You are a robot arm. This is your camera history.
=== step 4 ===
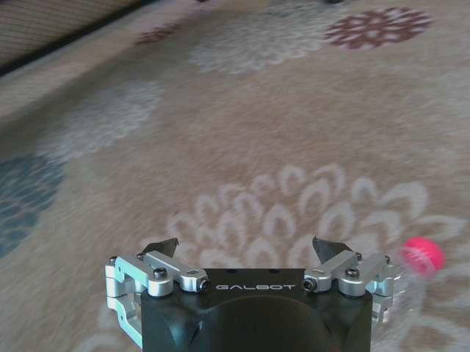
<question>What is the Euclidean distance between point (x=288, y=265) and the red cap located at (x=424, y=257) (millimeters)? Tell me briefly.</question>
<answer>Around 127 mm.</answer>
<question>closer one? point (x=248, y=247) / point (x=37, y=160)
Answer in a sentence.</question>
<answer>Point (x=248, y=247) is nearer.</answer>
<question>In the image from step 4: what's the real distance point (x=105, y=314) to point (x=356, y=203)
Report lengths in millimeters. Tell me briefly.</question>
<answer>Close to 325 mm.</answer>
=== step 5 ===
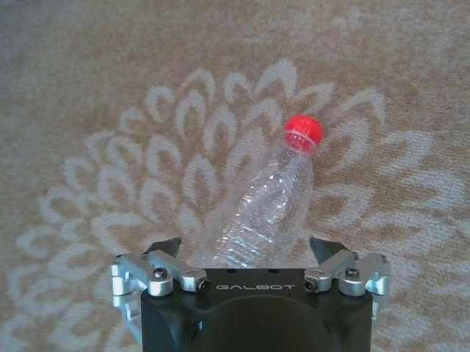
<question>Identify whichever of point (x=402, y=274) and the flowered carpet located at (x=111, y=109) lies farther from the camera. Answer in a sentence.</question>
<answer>The flowered carpet located at (x=111, y=109) is more distant.</answer>
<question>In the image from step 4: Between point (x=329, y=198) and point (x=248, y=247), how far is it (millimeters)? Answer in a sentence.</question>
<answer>They're about 120 mm apart.</answer>
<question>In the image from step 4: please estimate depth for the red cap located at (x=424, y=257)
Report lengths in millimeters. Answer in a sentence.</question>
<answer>I'd estimate 244 mm.</answer>
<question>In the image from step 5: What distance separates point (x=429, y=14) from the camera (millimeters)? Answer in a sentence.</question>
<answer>The camera is 292 mm from point (x=429, y=14).</answer>
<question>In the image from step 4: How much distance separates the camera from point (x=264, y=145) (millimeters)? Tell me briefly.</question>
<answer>Estimated at 468 mm.</answer>
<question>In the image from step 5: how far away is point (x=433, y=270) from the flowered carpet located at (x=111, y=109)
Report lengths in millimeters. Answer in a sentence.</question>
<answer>That's roughly 370 mm.</answer>
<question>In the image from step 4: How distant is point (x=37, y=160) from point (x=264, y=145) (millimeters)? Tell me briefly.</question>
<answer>Just about 532 mm.</answer>
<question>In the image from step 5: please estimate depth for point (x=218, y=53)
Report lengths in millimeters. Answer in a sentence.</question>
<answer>Its depth is about 350 mm.</answer>
